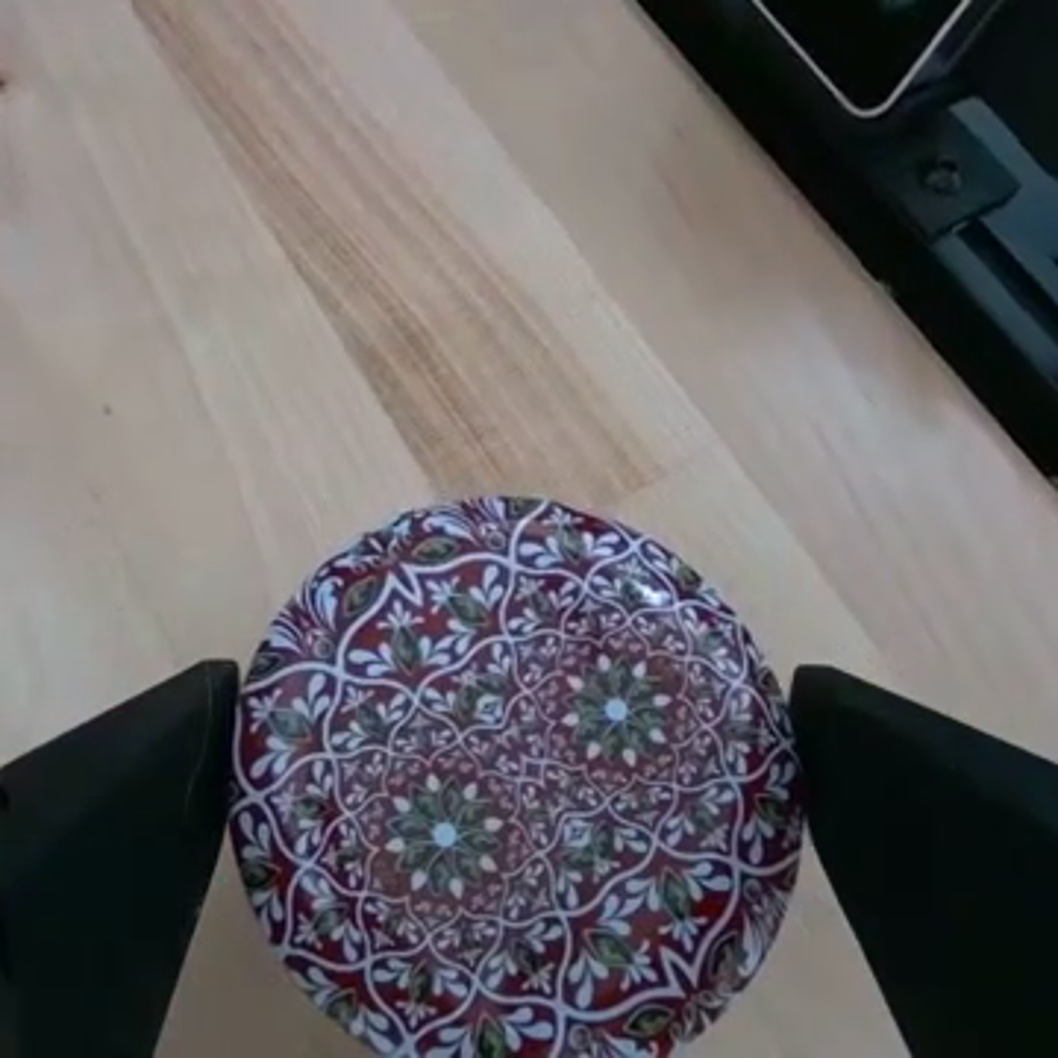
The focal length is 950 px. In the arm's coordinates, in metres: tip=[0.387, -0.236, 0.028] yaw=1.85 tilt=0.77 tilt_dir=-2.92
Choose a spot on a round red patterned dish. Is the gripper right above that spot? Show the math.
Round red patterned dish: pixel (521, 827)
Spot straight below the gripper: (511, 703)
Gap right in the image ≈ 0.000 m
Gap up in the image ≈ -0.015 m
Image right, in the arm's axes = (cos(yaw), sin(yaw)) = (cos(1.85), sin(1.85)) = (-0.276, 0.961)
Image up, in the arm's axes = (-sin(yaw), cos(yaw)) = (-0.961, -0.276)
Move = gap right * image right + gap up * image up = 0.000 * (-0.276, 0.961) + (-0.015) * (-0.961, -0.276) = (0.014, 0.004) m
Target = tip + move = (0.387, -0.236) + (0.014, 0.004) = (0.401, -0.232) m
Distance to move = sqrt(0.014^2 + 0.004^2) = 0.015 m
Lined up (within 0.02 m)? 0.015 < 0.02, so yes
